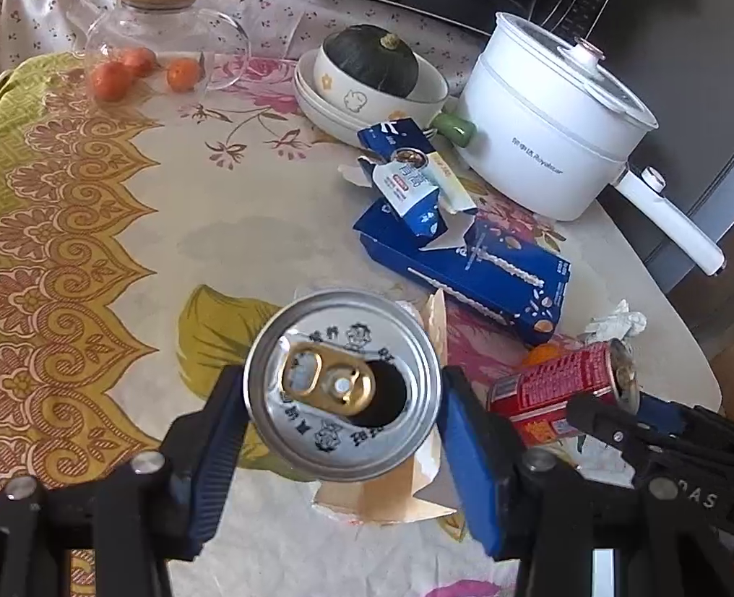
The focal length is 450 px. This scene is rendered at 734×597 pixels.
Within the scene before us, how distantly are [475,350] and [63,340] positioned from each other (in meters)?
0.29

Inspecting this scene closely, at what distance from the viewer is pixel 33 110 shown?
12.22 inches

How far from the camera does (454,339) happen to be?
0.34 m

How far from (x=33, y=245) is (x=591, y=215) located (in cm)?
64.7

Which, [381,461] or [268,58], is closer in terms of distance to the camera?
[381,461]

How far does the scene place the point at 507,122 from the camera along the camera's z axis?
1.405ft

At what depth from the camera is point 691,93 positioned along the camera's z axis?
0.53m

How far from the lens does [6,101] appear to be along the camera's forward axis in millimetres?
304

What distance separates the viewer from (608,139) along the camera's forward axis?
15.61 inches

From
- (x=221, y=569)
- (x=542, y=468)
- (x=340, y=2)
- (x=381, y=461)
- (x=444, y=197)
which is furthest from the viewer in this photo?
(x=340, y=2)

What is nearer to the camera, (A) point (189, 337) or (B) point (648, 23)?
(A) point (189, 337)

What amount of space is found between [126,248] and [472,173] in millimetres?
391

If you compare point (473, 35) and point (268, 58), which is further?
point (473, 35)

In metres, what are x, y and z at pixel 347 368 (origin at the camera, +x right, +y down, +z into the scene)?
(-0.004, 0.016, 0.103)

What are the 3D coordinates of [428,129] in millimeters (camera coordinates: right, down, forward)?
(68, -180, 448)

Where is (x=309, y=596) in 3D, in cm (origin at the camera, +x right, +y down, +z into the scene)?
(-2.7, 15.7, 19.4)

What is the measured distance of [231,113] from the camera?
415mm

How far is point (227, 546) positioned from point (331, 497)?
0.203 ft

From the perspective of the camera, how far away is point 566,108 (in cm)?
38.4

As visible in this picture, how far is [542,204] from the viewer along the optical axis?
1.550ft

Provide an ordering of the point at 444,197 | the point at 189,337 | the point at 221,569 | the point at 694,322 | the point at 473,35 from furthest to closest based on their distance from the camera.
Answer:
the point at 694,322 → the point at 473,35 → the point at 444,197 → the point at 189,337 → the point at 221,569

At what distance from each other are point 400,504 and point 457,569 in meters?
0.08

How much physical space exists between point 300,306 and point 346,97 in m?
0.35
